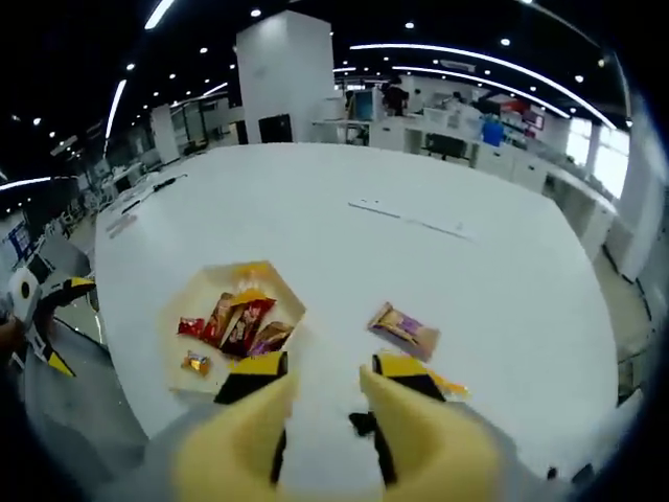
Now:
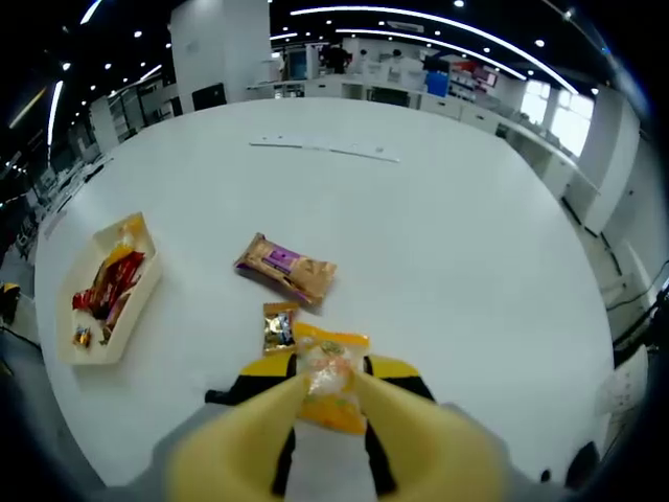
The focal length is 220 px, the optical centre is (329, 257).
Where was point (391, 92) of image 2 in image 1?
[450, 140]
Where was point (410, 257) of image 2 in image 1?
[483, 327]
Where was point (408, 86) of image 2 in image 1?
[465, 135]
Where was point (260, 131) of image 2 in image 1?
[353, 188]
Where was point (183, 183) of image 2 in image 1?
[292, 233]
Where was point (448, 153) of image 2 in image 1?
[510, 227]
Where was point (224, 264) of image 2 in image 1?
[358, 322]
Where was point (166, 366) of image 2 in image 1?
[310, 398]
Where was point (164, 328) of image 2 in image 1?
[307, 369]
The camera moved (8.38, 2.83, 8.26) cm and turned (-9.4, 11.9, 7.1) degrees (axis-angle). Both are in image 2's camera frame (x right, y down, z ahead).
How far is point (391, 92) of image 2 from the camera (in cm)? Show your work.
Same point in image 1: (450, 140)
Lens distortion: too large to triangulate
Depth ≈ 222.9 cm
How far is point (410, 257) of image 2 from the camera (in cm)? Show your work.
Same point in image 1: (483, 327)
Lens distortion: too large to triangulate
Depth ≈ 19.2 cm
